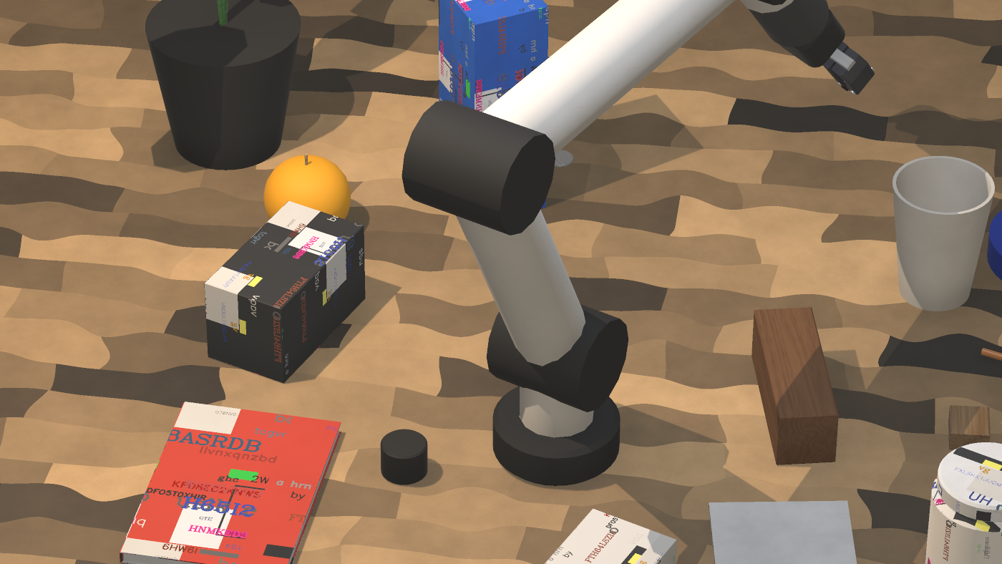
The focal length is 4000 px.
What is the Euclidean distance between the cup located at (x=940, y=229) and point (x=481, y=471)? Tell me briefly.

I get 0.43 metres.

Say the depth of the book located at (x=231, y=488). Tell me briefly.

About 3.11 metres.

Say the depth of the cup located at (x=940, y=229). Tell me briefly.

The depth is 3.26 metres.

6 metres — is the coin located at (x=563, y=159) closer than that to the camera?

yes

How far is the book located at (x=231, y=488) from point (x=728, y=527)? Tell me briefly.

They're about 0.39 metres apart.

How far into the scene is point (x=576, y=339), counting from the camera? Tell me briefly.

3.07 metres, roughly.

